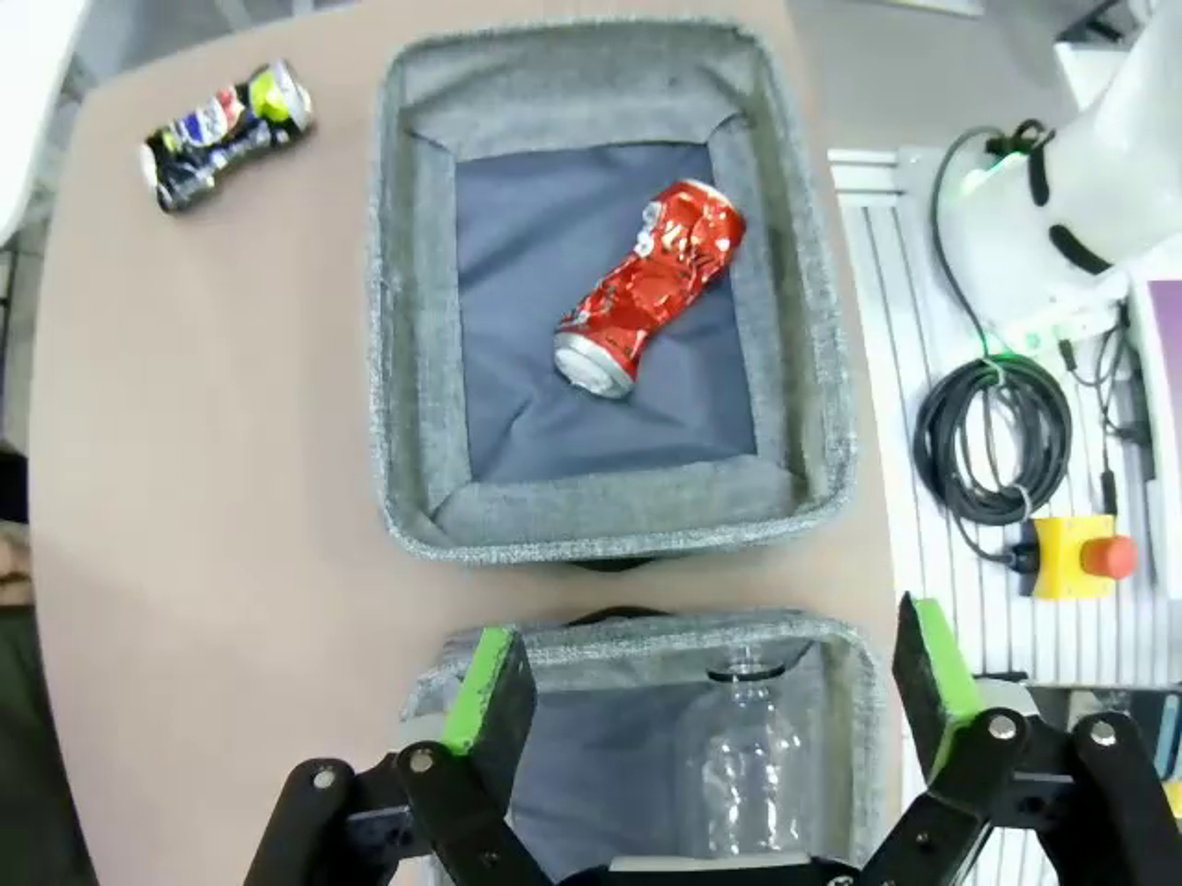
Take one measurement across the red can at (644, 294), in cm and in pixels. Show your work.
Real size ≈ 13.2 cm
Opposite edges: (574, 387), (720, 194)
Size in pixels = √((720 - 574)² + (387 - 194)²) = 242 px
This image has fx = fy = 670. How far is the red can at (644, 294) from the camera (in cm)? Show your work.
Depth = focal length × real size / size in pixels = 670 × 13.2 / 242 = 36.5 cm
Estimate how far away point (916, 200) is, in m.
0.54
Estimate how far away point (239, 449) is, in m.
0.38
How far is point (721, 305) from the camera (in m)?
0.38
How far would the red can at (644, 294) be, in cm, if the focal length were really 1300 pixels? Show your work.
Depth = focal length × real size / size in pixels = 1300 × 13.2 / 242 = 70.9 cm
